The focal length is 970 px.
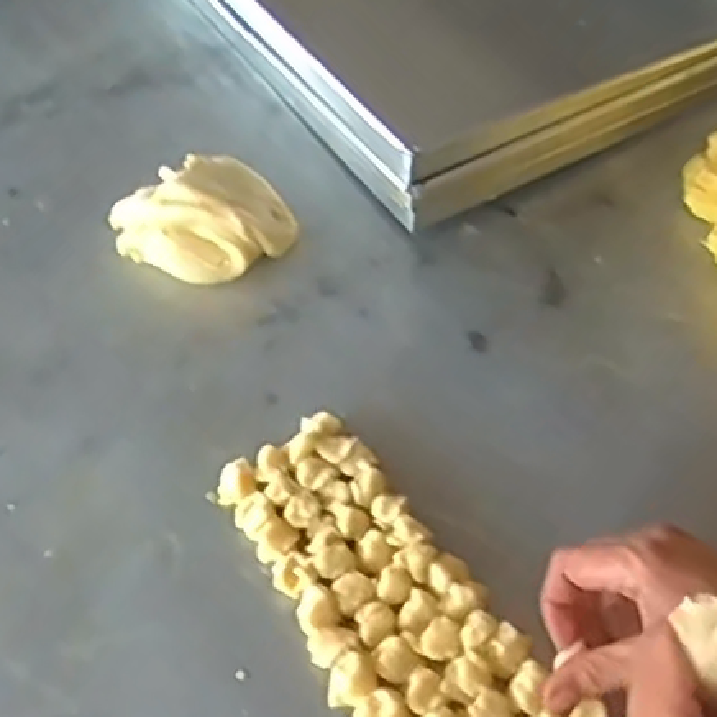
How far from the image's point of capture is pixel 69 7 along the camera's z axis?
893 millimetres

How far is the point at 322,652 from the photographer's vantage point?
1.645 feet

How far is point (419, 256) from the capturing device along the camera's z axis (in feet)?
2.22

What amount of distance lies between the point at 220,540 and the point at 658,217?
38.5 cm

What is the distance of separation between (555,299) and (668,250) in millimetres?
96

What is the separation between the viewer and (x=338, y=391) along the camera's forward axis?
611mm

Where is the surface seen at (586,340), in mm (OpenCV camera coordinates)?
(148, -12, 624)

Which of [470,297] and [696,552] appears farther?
[470,297]

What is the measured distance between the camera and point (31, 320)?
0.66 meters

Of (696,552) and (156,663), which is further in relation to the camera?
(156,663)

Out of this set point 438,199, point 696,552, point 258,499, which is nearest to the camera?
point 696,552

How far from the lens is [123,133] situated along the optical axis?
2.531 feet

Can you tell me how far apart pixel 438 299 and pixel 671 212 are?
19.2 cm

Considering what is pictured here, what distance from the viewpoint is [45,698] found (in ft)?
1.66

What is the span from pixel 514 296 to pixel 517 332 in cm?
3.0

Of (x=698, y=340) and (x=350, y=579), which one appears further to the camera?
(x=698, y=340)

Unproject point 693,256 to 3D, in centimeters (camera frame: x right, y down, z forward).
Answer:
(23.3, -7.1, 66.2)

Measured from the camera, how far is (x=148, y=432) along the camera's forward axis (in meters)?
0.60

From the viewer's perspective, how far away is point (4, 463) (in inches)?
23.28

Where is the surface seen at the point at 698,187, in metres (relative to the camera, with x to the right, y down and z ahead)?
(0.243, -0.122, 0.678)

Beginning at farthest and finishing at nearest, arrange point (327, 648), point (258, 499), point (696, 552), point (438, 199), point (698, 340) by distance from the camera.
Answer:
point (438, 199) > point (698, 340) > point (258, 499) > point (327, 648) > point (696, 552)

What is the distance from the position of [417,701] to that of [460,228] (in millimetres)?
334

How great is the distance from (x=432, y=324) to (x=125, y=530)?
0.23 m
